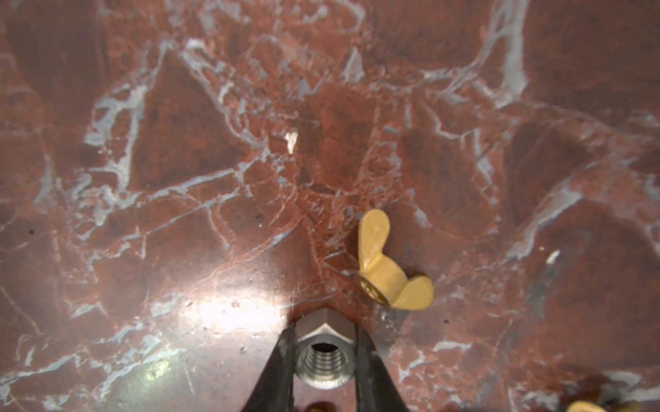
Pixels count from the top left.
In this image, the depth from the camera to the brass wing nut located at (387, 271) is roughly 7.6 cm.
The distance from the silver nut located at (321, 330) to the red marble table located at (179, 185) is 7.2 cm.
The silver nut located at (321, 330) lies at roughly 8.5 cm from the camera.
